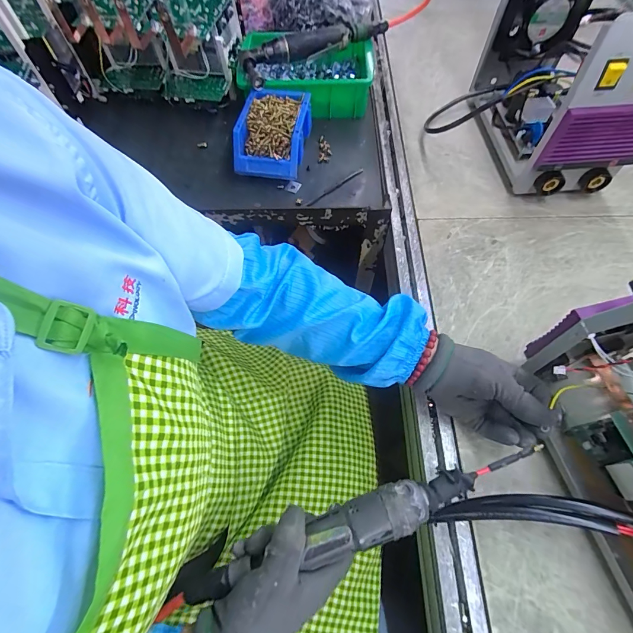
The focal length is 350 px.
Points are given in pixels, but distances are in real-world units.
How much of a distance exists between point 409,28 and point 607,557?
1065mm

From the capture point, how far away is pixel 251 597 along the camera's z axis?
264 millimetres

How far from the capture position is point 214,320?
358mm

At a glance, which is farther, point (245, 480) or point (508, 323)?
point (508, 323)

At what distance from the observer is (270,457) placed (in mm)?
455

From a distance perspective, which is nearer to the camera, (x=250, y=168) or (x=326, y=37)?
(x=250, y=168)

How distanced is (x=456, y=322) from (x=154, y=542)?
414 mm

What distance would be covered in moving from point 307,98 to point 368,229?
246 mm

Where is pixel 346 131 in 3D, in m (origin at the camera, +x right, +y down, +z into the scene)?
(0.057, -0.353, 0.672)

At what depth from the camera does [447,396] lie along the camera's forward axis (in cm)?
37.6

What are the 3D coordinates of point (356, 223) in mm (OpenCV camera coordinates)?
(67, -156, 591)

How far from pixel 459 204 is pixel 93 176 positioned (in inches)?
21.01

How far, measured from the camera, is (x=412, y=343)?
1.182 feet

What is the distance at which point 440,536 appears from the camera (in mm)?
366

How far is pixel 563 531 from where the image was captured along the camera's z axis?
36.6 centimetres

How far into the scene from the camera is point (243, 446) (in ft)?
1.405

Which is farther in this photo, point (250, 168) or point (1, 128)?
point (250, 168)

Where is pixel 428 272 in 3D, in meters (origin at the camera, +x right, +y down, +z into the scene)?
(0.167, -0.065, 0.524)

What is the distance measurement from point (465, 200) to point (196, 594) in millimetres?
623

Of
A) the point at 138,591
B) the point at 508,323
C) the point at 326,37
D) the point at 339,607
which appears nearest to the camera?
the point at 138,591

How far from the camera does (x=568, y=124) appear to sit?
18.14 inches

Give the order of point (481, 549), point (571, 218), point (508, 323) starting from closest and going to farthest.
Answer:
point (481, 549) < point (508, 323) < point (571, 218)

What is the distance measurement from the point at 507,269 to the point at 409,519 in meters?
0.385
